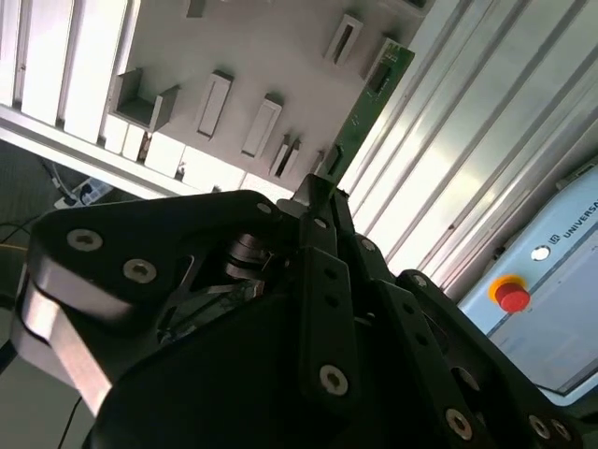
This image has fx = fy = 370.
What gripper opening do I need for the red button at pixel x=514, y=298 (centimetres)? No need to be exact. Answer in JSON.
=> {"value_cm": 3}
